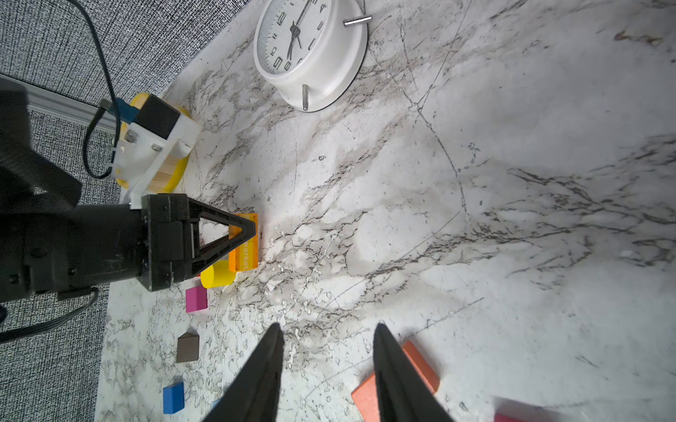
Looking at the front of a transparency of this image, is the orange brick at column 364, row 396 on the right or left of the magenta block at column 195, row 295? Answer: right
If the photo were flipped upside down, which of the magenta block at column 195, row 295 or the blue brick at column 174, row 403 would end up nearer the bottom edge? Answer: the magenta block
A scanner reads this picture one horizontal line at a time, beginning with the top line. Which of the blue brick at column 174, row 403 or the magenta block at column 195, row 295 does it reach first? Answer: the magenta block
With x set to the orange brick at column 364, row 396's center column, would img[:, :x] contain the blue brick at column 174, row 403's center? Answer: yes
